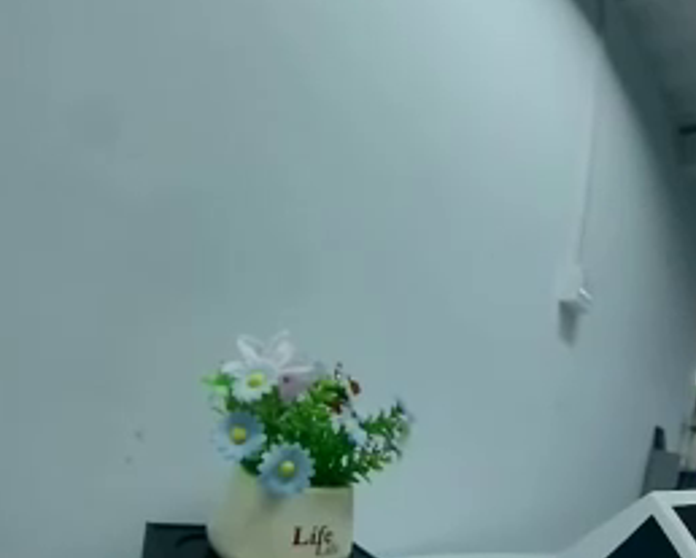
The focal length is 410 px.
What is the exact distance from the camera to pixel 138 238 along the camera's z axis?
392 mm

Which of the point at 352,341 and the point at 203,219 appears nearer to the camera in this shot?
the point at 203,219

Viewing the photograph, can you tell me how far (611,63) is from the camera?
1112 mm

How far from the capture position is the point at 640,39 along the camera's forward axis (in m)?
1.347

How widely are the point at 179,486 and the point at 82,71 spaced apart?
0.423m

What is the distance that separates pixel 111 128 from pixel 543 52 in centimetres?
89.9

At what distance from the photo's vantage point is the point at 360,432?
31.4 cm

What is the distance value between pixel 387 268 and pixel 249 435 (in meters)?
0.343

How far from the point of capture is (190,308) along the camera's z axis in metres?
0.412

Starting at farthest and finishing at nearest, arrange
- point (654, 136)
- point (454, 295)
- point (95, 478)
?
point (654, 136) > point (454, 295) > point (95, 478)

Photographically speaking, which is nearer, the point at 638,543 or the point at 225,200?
the point at 638,543

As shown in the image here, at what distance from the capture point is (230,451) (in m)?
0.260

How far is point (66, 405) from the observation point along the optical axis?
33.3 centimetres

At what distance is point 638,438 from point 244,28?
5.261 ft

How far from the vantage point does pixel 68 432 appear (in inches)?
12.94

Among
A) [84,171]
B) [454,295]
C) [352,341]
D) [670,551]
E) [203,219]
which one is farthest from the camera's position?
[454,295]

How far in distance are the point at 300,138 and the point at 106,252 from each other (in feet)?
0.830

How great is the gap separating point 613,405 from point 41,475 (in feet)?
4.311

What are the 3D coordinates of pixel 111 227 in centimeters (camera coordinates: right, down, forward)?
(-22.3, -5.5, 37.9)

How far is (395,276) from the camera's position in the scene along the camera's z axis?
0.568m

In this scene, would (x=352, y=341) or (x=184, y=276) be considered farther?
(x=352, y=341)

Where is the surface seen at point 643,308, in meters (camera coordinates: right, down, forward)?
(1.004, 0.059, 1.185)

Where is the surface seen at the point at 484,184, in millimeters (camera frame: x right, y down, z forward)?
(232, -171, 697)
